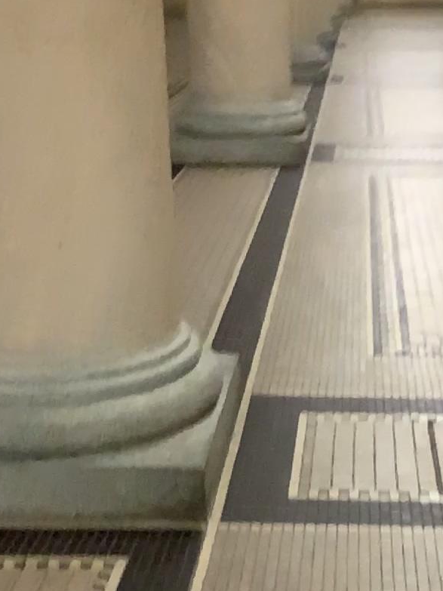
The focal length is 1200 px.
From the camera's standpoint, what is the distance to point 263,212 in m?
4.79

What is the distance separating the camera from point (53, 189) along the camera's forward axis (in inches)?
87.4

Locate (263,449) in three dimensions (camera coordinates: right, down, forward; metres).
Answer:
(0.09, 0.33, 2.56)

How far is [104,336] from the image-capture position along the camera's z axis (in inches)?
92.0

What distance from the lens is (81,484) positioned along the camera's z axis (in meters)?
2.22

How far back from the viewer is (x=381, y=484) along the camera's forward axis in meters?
2.36

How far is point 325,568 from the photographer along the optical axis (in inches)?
79.9

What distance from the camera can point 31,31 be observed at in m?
2.14

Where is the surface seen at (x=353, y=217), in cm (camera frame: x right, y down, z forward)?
(51, -30, 471)

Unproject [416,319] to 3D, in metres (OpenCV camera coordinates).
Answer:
(0.57, 0.07, 3.51)

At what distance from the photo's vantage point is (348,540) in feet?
6.99

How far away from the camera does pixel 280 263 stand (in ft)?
13.6
